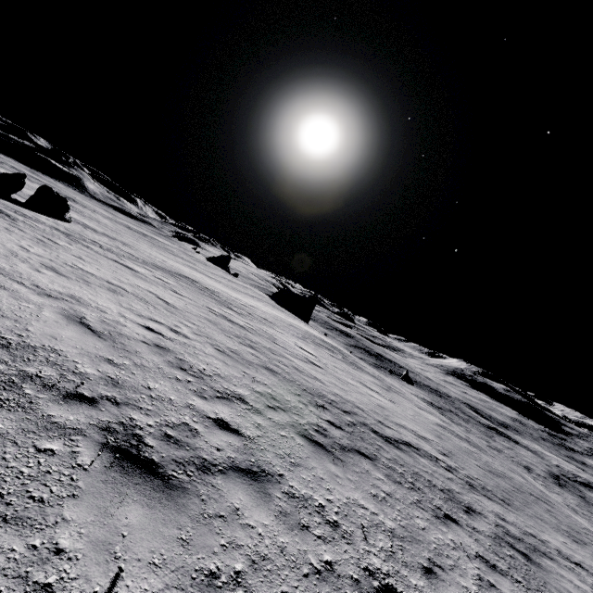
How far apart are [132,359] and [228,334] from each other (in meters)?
6.31

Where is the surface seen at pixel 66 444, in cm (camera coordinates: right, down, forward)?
(-261, 168, 337)

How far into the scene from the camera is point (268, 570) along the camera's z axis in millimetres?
3176

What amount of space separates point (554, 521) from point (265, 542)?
1532cm

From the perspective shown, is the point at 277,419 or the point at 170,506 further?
the point at 277,419

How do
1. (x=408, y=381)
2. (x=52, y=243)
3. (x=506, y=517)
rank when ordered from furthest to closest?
(x=408, y=381) > (x=52, y=243) > (x=506, y=517)

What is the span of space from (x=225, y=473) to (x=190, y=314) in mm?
9018

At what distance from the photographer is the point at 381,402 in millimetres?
15883

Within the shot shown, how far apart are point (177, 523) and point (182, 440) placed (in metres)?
1.39

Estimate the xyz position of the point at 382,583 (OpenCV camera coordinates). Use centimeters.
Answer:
(111, 372, 384)

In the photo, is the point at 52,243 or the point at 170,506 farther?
the point at 52,243

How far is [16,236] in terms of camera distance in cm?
1070

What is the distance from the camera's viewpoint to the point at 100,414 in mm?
4090

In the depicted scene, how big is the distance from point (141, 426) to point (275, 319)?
81.1 feet

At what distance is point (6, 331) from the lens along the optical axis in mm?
4785

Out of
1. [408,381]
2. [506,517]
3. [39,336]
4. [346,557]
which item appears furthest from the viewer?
[408,381]

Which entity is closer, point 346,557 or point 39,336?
point 346,557

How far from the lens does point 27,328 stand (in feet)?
16.9

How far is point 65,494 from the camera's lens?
284 centimetres

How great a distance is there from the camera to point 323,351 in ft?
78.2

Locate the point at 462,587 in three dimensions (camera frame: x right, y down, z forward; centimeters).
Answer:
(261, 458, 466)

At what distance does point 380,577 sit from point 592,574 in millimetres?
9961

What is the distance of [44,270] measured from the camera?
8.56m
